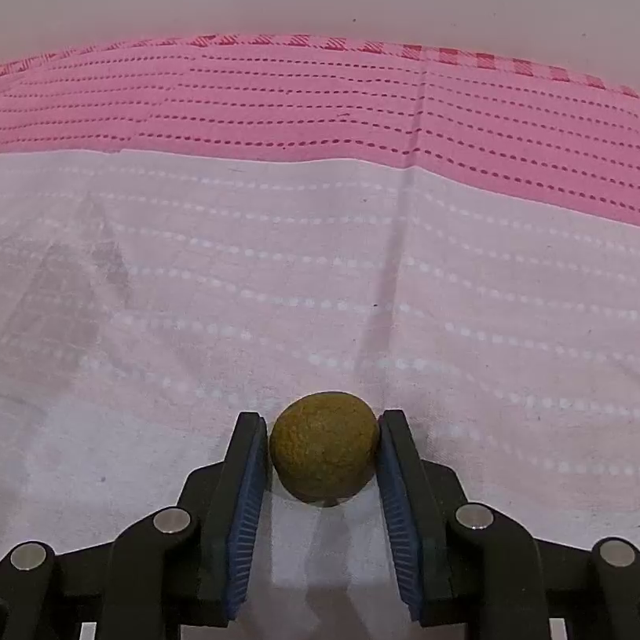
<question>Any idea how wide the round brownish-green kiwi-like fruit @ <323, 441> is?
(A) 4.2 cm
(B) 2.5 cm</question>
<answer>B</answer>
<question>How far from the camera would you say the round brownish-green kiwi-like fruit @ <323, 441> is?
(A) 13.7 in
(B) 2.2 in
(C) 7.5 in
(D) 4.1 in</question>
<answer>D</answer>
